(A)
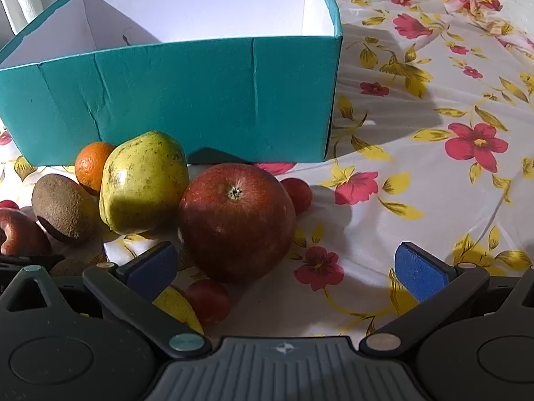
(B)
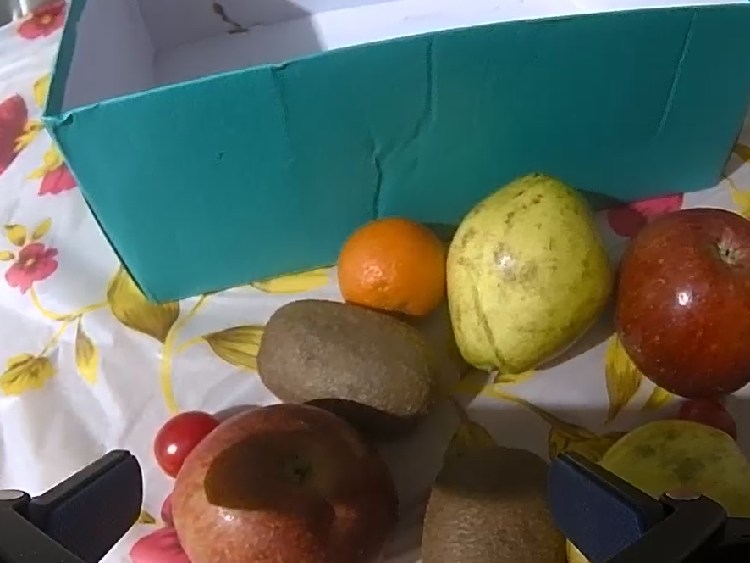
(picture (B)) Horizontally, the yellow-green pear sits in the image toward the right.
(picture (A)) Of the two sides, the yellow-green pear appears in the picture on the left.
